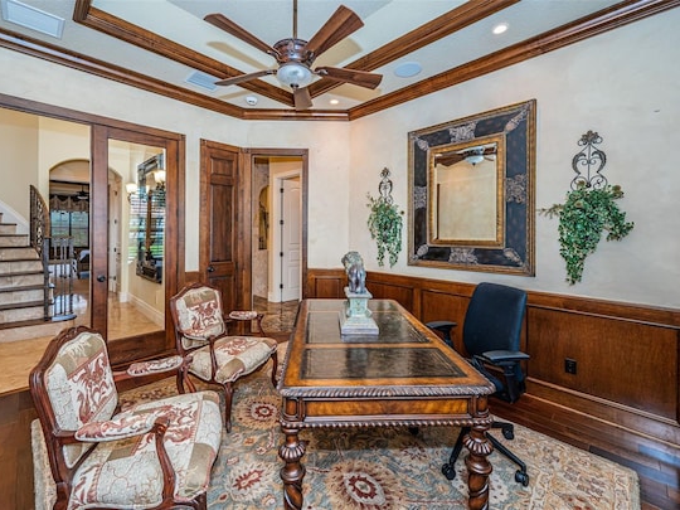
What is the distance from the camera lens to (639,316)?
2364mm

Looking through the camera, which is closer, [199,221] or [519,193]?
[519,193]

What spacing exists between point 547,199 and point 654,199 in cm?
63

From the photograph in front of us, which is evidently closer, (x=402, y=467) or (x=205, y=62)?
(x=402, y=467)

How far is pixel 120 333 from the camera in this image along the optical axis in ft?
11.2

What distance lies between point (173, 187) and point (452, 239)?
121 inches

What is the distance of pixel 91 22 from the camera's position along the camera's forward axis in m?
2.46

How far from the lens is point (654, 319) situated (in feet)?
7.58

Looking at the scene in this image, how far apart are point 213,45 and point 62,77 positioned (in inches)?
53.9

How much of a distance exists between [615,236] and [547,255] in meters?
0.46

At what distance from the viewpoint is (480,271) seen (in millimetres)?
3225

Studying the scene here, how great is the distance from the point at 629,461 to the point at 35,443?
3.69m

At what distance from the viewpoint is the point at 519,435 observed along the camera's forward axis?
236 cm

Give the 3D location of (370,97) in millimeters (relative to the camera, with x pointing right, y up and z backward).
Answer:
(352, 1827, -3966)

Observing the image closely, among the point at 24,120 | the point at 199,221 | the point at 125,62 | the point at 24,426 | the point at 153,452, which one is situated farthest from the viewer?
the point at 24,120

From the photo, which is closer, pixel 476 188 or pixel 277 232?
pixel 476 188

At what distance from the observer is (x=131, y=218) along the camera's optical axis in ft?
12.2

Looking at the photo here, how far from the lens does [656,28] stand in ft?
7.53

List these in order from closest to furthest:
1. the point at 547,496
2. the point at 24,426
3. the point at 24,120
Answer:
the point at 547,496, the point at 24,426, the point at 24,120

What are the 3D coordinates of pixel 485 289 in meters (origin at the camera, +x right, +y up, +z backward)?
(1.03, -0.24, -2.46)

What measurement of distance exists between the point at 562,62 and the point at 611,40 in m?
0.30

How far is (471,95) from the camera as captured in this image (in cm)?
327

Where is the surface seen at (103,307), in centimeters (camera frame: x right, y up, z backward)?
(-232, -52, -325)
